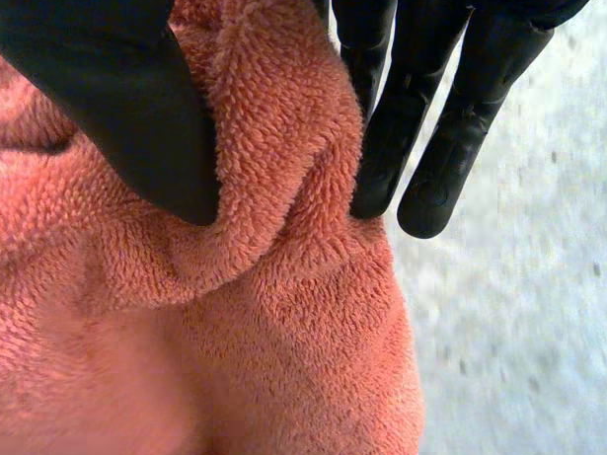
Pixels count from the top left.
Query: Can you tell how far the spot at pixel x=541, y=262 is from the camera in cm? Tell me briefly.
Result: 43.5 cm or so.
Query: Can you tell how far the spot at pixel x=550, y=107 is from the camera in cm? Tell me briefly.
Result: 45.6 cm or so.
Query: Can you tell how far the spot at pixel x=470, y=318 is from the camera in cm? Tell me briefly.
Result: 44.2 cm or so.
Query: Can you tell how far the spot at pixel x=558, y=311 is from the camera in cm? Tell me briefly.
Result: 42.5 cm or so.
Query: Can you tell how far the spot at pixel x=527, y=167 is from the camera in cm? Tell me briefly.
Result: 45.2 cm or so.
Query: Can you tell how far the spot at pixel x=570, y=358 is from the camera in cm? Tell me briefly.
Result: 41.6 cm or so.
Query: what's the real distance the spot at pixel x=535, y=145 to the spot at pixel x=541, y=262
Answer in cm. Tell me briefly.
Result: About 13.7 cm apart.
